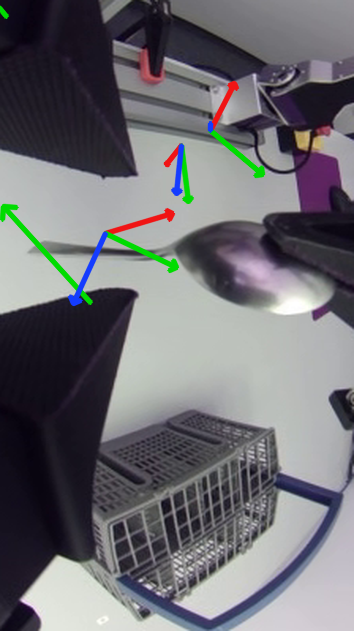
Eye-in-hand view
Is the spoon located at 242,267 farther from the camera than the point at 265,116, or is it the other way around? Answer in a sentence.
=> From the camera's viewpoint, the farther of the spoon located at 242,267 and the point at 265,116 is the point at 265,116.
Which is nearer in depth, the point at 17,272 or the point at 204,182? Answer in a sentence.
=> Measured from the camera, the closer of the point at 17,272 and the point at 204,182 is the point at 17,272.
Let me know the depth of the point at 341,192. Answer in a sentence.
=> The point at 341,192 has a depth from the camera of 0.722 m.
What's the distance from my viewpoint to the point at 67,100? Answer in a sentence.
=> The point at 67,100 appears at a camera distance of 0.065 m.
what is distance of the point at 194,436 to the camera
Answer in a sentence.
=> The scene depth at the point at 194,436 is 0.379 m.
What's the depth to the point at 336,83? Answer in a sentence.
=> From the lens, the point at 336,83 is about 0.297 m away.
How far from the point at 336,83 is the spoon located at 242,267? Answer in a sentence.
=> The distance of the spoon located at 242,267 from the point at 336,83 is about 0.345 m.
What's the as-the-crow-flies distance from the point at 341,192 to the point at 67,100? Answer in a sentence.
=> Measured point to point, the point at 341,192 and the point at 67,100 are 0.803 m apart.
